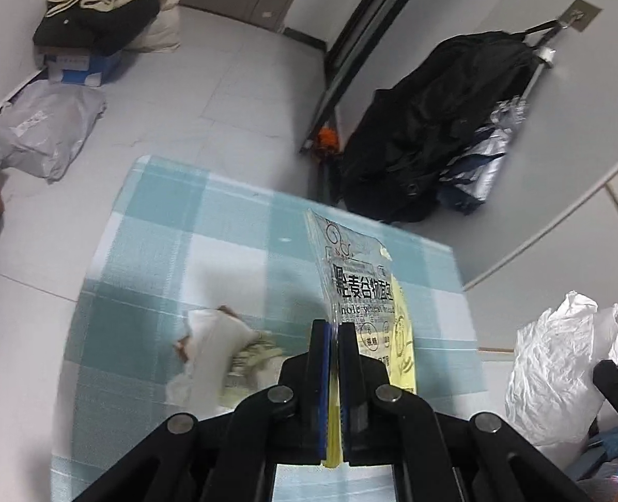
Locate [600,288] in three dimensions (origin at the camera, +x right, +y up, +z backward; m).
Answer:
(0.703, -0.091, -0.526)

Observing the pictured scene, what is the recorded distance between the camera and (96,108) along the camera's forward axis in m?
0.75

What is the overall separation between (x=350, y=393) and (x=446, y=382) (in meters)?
0.29

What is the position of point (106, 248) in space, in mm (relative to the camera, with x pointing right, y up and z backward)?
(-173, 2, -233)

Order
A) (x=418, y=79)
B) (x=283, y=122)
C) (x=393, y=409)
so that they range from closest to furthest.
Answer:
(x=393, y=409), (x=418, y=79), (x=283, y=122)

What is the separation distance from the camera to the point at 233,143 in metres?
1.03

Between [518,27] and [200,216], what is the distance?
67.9 cm

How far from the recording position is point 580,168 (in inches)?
12.03

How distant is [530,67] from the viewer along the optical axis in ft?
1.17

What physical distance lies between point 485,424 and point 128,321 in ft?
0.78

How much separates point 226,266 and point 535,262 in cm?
47.7

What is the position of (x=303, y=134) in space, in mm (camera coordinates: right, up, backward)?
(-28, 469, -1228)

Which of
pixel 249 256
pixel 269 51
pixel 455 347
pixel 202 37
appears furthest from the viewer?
pixel 269 51

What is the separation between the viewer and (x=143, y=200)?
0.898 feet

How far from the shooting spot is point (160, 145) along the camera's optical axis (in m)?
0.88

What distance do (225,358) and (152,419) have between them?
0.252 feet

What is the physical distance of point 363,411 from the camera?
0.233 feet

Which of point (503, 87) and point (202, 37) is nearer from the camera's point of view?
point (503, 87)

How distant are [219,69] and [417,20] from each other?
2.999 ft

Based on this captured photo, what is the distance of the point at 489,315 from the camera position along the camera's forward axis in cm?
60.4

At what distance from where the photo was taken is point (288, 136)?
1.19 metres

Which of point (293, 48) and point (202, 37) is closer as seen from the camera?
point (202, 37)

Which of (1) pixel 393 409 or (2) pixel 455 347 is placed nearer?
(1) pixel 393 409
